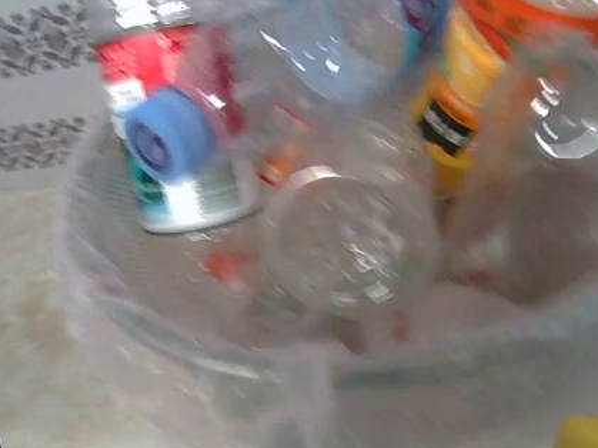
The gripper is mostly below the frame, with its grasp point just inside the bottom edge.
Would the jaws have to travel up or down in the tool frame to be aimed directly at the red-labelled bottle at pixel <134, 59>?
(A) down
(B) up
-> (B) up
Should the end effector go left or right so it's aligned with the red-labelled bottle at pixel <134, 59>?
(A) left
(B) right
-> (A) left
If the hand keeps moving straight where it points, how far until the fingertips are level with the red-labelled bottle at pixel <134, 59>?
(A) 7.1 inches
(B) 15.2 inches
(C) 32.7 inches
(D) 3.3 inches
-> (A) 7.1 inches
